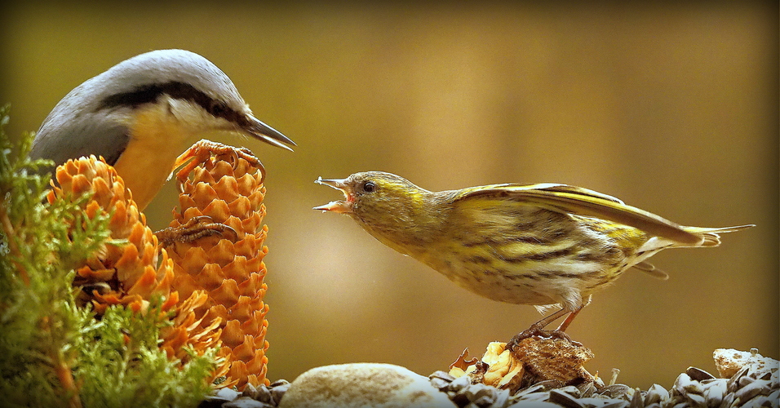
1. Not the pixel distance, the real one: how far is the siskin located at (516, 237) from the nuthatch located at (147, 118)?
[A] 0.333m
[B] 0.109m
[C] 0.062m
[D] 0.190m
B
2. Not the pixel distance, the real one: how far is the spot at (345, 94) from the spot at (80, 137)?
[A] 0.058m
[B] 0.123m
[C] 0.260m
B
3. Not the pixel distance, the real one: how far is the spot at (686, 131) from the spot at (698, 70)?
0.026m
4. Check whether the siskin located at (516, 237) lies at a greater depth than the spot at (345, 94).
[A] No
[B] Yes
A
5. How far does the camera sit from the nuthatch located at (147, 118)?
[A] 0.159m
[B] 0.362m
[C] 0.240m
C
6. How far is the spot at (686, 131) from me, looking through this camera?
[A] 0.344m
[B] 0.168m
A
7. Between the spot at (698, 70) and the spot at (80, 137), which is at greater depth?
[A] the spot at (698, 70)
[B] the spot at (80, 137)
A
